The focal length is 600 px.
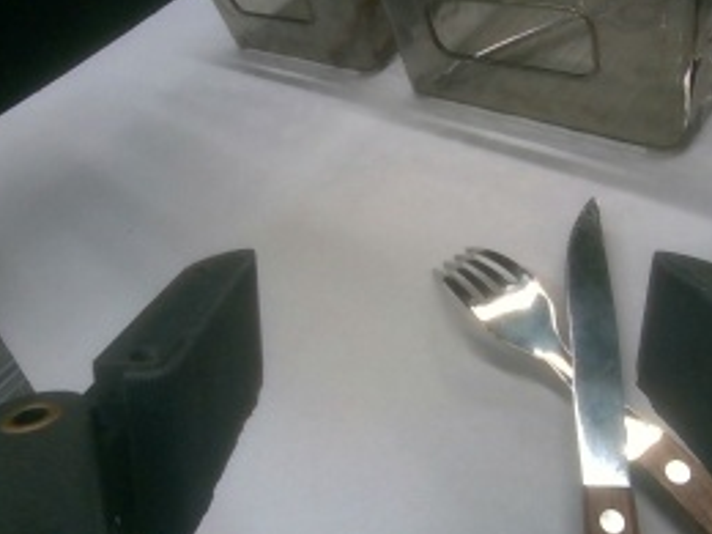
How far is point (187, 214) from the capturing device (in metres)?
0.325

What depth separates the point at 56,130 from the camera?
453mm

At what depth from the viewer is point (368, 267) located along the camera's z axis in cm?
25.3

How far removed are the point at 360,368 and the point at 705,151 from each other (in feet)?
0.529

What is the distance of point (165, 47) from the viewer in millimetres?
486

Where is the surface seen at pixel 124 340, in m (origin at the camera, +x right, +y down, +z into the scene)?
(-0.027, 0.009, 0.073)

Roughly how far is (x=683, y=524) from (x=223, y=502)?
14.1 cm

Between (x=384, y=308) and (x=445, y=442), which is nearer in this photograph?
(x=445, y=442)

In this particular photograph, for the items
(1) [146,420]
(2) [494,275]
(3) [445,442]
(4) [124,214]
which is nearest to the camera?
(1) [146,420]

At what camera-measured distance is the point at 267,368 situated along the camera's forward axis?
237mm

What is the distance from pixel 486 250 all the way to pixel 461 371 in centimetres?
4.9

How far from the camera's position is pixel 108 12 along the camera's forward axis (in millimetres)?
714

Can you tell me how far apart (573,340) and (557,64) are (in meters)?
0.120

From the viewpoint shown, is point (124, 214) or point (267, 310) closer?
point (267, 310)

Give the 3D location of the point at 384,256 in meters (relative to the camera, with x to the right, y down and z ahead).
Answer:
(0.013, -0.005, 0.254)

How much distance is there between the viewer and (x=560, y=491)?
0.169 metres

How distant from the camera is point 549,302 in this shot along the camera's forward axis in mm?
198

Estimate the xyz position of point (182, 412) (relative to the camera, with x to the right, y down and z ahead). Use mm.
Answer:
(-20, 16, 70)

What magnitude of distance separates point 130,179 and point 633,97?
11.27 inches

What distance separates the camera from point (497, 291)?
0.674ft

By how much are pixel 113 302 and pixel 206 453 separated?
241 millimetres

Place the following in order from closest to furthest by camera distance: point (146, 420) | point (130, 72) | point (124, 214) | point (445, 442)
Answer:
point (146, 420) < point (445, 442) < point (124, 214) < point (130, 72)

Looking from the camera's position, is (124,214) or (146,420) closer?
(146,420)
